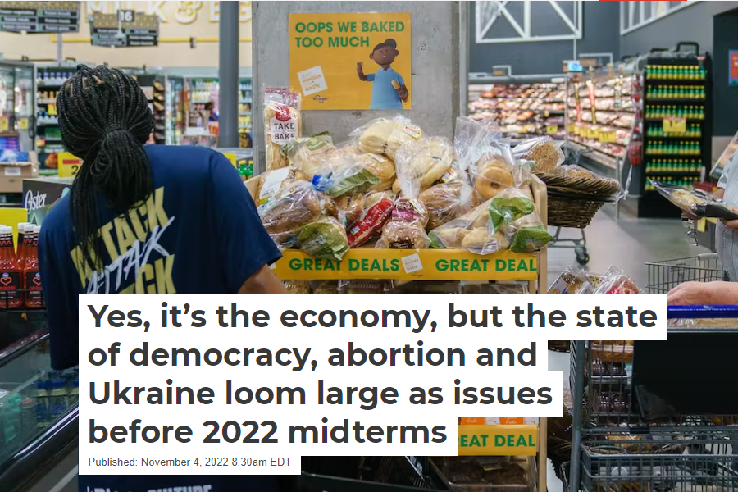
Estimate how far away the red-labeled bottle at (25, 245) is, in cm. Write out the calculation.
Opposite edges: (27, 222), (21, 268)
True span ~ 15.3 cm
Span in pixels = sqrt((27 - 21)**2 + (268 - 222)**2) = 46 px
Focal length ~ 930 px
Depth = focal length * true span / span in pixels = 930 * 15.3 / 46 = 309.3 cm
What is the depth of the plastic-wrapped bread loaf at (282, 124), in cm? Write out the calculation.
Opposite edges: (282, 86), (282, 168)
True span ~ 24.2 cm
Span in pixels = 168 - 86 = 82 px
Depth = focal length * true span / span in pixels = 930 * 24.2 / 82 = 274.5 cm
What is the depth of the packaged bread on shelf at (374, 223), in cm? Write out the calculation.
Opposite edges: (386, 191), (354, 248)
True span ~ 15.7 cm
Span in pixels = sqrt((386 - 354)**2 + (248 - 191)**2) = 65 px
Depth = focal length * true span / span in pixels = 930 * 15.7 / 65 = 224.6 cm
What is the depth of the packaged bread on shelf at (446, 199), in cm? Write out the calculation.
Opposite edges: (453, 170), (428, 230)
True span ~ 16.3 cm
Span in pixels = sqrt((453 - 428)**2 + (230 - 170)**2) = 65 px
Depth = focal length * true span / span in pixels = 930 * 16.3 / 65 = 233.2 cm
